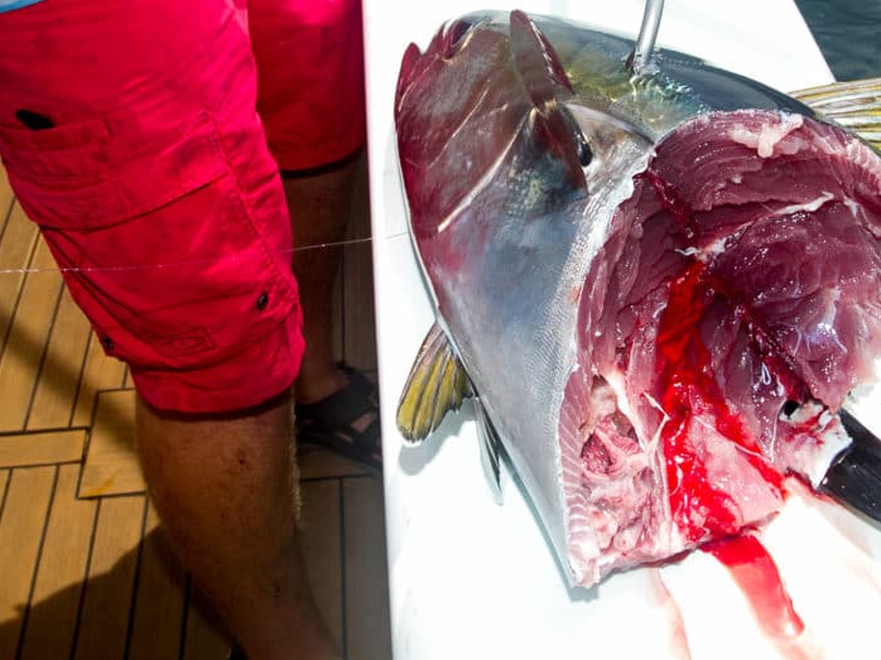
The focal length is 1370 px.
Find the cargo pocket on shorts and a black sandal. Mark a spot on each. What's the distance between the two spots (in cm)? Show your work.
Cargo pocket on shorts: at (158, 236), depth ~ 113.8 cm
Black sandal: at (343, 422), depth ~ 177.7 cm
Offset in the image plane ~ 25.3 cm
Depth offset = 177.7 - 113.8 = 63.9 cm
Distance = sqrt(offset in the image plane**2 + depth offset**2) = sqrt(25.3**2 + 63.9**2) = 68.7 cm
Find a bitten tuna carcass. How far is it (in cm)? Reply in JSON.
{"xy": [659, 271], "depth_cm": 106.4}
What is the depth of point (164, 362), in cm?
120.5
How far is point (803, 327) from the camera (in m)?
1.07
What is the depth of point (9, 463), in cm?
179.5
